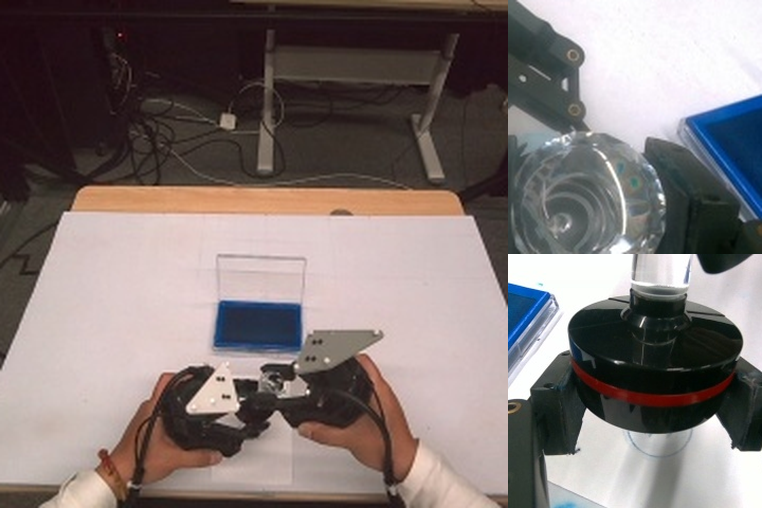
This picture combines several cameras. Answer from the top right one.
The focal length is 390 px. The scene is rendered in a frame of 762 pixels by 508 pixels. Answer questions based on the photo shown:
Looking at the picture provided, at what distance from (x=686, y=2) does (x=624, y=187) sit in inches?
12.19

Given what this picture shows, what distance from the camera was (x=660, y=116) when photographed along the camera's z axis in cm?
27.3

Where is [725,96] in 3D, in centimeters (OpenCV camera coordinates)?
(6.1, -2.0, 29.3)

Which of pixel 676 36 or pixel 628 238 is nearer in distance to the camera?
pixel 628 238

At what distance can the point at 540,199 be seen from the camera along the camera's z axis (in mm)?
82

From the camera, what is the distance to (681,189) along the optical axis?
8.5cm

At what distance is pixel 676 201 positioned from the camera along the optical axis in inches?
3.35

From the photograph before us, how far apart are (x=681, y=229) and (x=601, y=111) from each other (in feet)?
0.633

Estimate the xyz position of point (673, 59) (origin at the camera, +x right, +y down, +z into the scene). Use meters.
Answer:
(0.028, -0.051, 0.314)

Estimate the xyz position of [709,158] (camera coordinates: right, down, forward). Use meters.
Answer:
(0.042, 0.019, 0.239)

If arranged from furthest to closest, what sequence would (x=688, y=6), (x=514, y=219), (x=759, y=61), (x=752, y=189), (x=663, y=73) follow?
(x=688, y=6) > (x=759, y=61) > (x=663, y=73) > (x=752, y=189) > (x=514, y=219)

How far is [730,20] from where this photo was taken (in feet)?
1.165

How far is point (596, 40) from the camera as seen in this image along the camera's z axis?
0.321 metres

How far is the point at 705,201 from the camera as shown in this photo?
0.078 meters

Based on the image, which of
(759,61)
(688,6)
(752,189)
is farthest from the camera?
(688,6)

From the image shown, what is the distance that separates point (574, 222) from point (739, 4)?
13.04 inches

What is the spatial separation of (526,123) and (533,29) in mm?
122

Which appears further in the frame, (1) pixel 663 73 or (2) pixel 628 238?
(1) pixel 663 73

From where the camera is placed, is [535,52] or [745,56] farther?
[745,56]

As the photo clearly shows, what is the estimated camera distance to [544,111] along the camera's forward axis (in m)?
0.150

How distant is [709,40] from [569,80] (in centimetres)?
20.0

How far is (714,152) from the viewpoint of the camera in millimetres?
239
